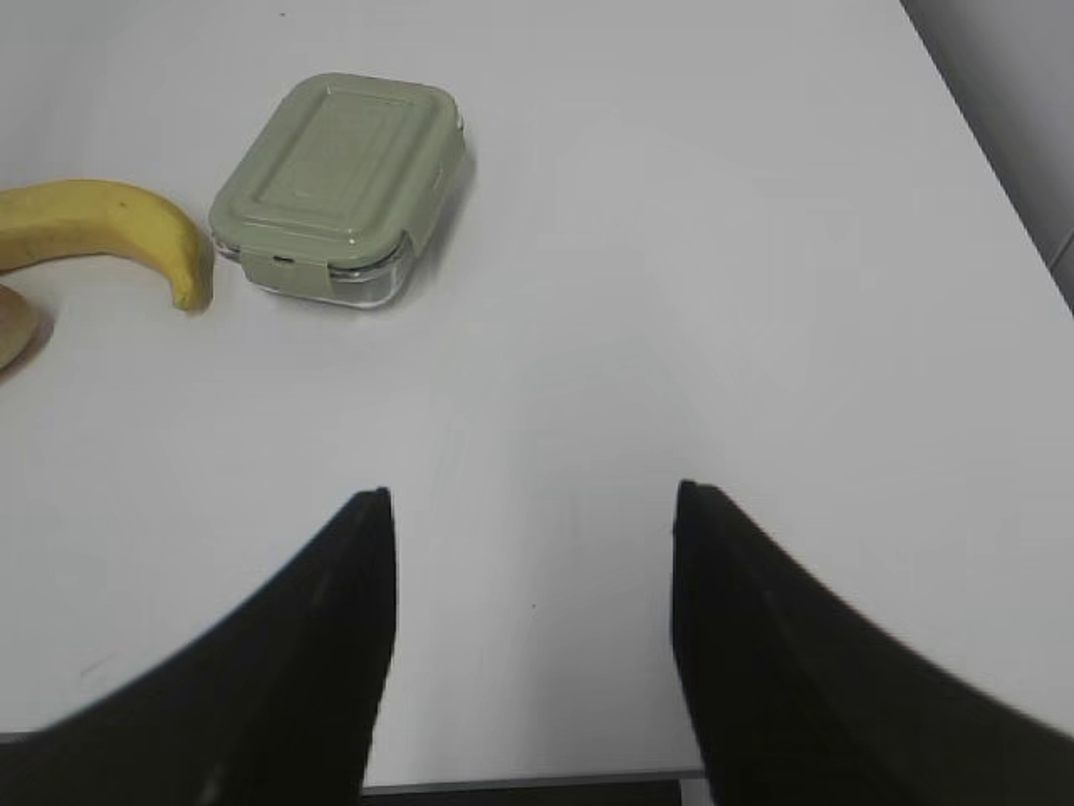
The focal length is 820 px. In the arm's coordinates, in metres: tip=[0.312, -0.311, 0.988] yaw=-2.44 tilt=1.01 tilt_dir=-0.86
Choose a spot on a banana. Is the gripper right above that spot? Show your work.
Banana: pixel (76, 217)
Where the gripper would land: (528, 770)
Error right in the image ≈ -0.238 m
Error up in the image ≈ 0.268 m
Image right, in the arm's axes = (cos(yaw), sin(yaw)) = (cos(-2.44), sin(-2.44)) = (-0.764, -0.645)
Image up, in the arm's axes = (-sin(yaw), cos(yaw)) = (0.645, -0.764)
Move = error right · image right + error up · image up = -0.238 · (-0.764, -0.645) + 0.268 · (0.645, -0.764) = (0.355, -0.051) m
Target = tip + move = (0.312, -0.311) + (0.355, -0.051) = (0.667, -0.362) m
Length of the move = √(0.355² + (-0.051)²) = 0.359 m
Lined up (within 0.02 m)? 0.359 ≥ 0.02, so no
